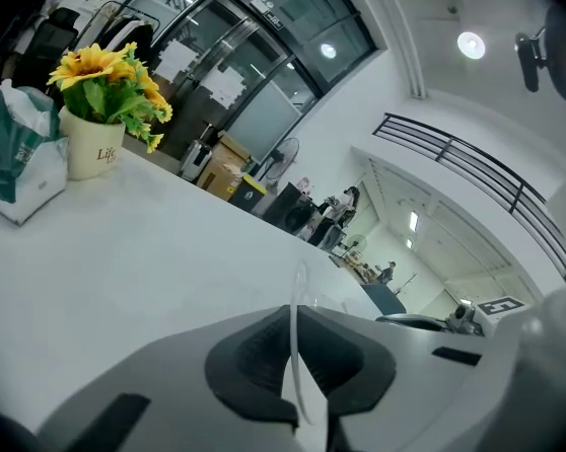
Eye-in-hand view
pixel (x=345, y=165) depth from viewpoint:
3297 mm
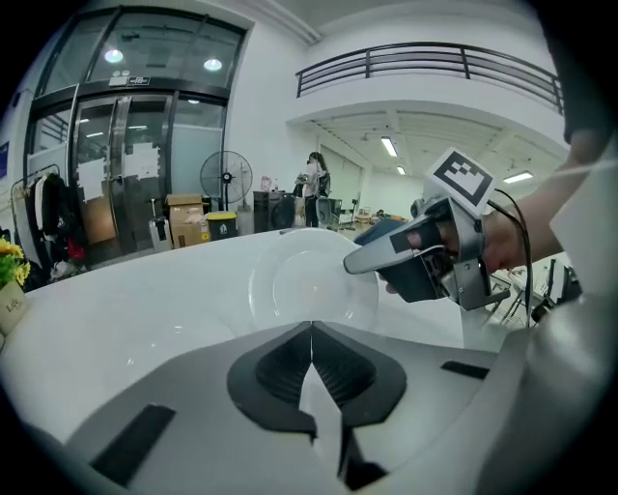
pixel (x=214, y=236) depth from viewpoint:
1759 mm
